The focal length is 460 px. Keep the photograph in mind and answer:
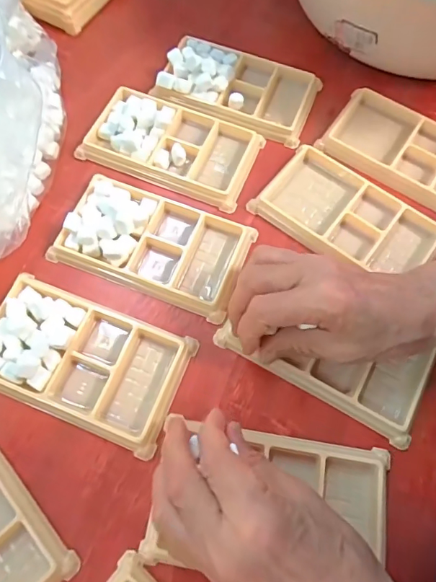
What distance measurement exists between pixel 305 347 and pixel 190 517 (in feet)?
0.370

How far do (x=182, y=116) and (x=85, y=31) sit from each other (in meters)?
0.147

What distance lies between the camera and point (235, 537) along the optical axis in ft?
0.698

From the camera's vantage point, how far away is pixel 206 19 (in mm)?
478

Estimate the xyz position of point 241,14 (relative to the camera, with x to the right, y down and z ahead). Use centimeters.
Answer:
(2.5, -29.1, 46.8)

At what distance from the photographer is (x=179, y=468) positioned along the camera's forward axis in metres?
0.243

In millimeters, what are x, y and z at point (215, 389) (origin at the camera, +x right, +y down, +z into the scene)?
(-1, 65, 306)

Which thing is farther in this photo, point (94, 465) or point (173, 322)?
point (173, 322)

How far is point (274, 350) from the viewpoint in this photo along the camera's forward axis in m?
0.286

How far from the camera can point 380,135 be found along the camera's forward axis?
393 millimetres

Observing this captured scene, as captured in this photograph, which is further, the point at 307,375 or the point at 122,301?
the point at 122,301

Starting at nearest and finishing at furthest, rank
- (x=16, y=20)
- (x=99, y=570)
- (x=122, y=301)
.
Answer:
(x=99, y=570) → (x=122, y=301) → (x=16, y=20)

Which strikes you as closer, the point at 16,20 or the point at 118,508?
the point at 118,508

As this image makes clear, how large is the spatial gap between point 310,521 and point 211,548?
0.048m

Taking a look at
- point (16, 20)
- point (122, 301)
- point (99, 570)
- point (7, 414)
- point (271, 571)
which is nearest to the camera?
point (271, 571)

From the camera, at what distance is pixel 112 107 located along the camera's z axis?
1.257 ft

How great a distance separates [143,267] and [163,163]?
3.50 inches

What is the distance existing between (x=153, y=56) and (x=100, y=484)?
0.374m

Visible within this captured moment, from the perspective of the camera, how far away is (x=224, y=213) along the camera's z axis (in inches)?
14.03

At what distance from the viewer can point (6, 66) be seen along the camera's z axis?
0.332 metres

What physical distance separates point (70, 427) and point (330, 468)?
0.165 m

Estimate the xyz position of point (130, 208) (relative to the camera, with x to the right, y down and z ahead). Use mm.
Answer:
(-67, -64, 347)

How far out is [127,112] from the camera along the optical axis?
0.372m
